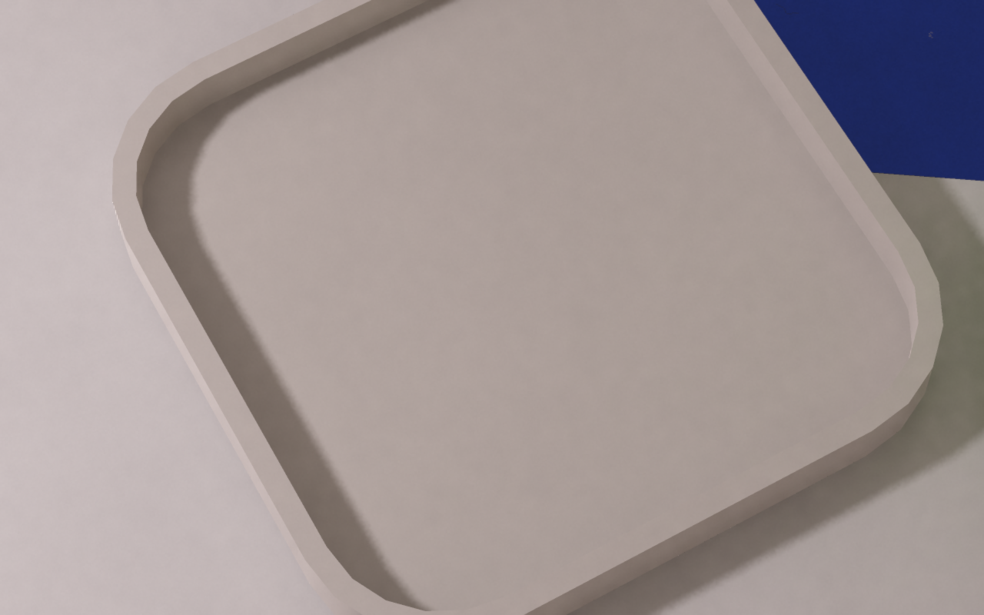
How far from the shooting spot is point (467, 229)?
2.501ft

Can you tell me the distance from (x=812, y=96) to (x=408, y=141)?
10.4 cm

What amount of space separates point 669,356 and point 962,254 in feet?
0.263

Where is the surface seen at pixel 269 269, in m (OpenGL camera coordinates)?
(-0.056, 0.010, -0.758)

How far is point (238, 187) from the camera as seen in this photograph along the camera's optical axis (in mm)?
768

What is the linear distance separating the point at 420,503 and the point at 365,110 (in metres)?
0.110

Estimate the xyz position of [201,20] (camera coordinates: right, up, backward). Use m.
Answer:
(-0.076, 0.075, -0.793)

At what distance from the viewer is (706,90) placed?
2.555 ft

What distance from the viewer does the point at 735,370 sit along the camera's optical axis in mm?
745

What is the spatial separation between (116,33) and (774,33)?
17.2cm

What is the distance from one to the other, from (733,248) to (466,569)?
0.356 ft

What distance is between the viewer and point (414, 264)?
2.488ft

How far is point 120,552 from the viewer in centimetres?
73.0

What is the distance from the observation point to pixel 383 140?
77.3cm

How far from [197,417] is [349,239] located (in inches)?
2.36

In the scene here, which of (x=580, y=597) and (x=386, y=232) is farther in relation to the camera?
(x=386, y=232)

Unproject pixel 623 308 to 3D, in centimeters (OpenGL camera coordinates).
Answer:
(3.3, 0.0, -75.3)

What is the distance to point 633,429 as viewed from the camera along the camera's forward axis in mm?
739

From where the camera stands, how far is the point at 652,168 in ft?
2.524
